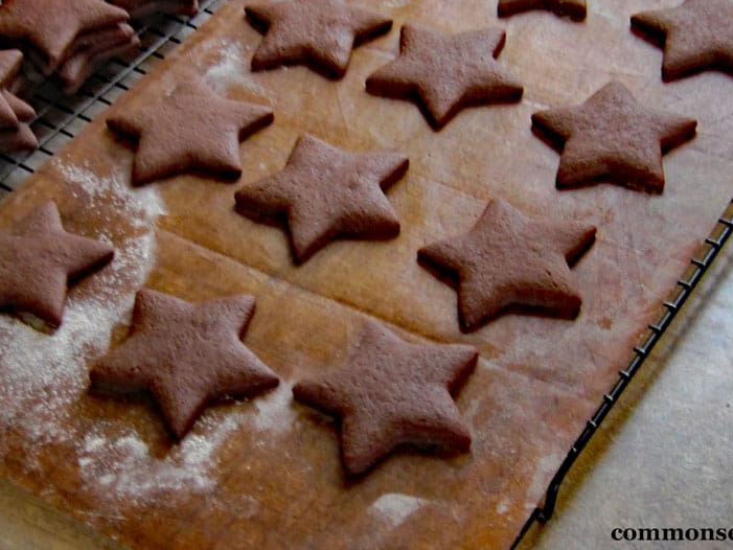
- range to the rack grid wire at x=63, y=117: 30.5 in.
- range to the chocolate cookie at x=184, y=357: 26.0 in.
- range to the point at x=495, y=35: 30.8 in.
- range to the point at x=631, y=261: 27.4 in.
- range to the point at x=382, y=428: 25.1 in.
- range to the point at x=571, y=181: 28.5 in.
